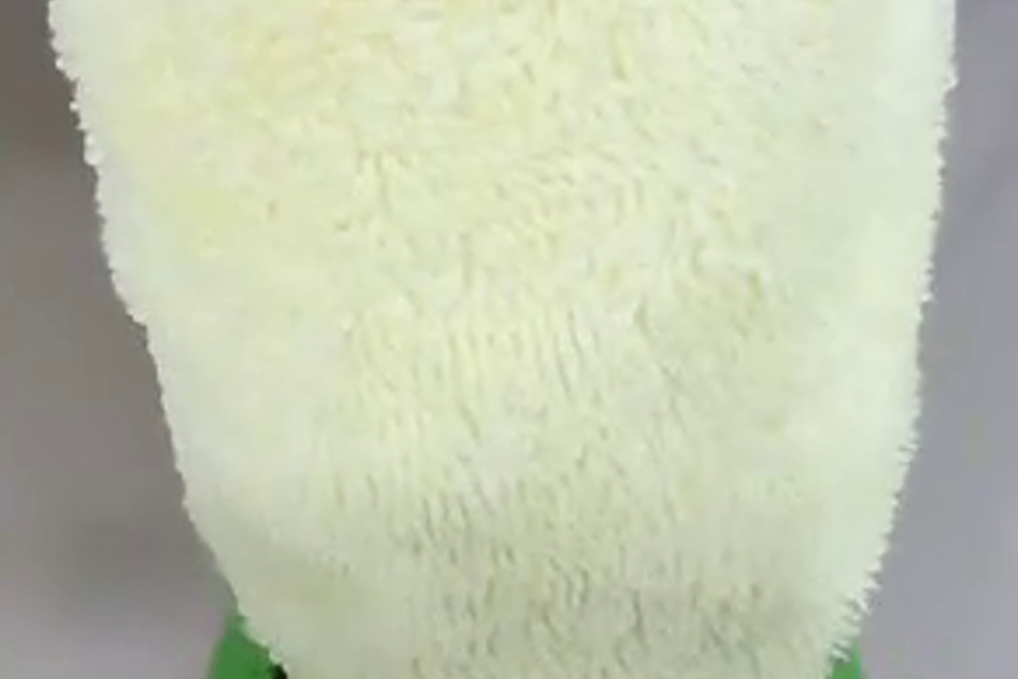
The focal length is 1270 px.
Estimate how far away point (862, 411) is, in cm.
10.8
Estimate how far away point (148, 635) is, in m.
0.17
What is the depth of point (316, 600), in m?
0.11
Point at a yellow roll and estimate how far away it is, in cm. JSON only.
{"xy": [526, 285], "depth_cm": 9.6}
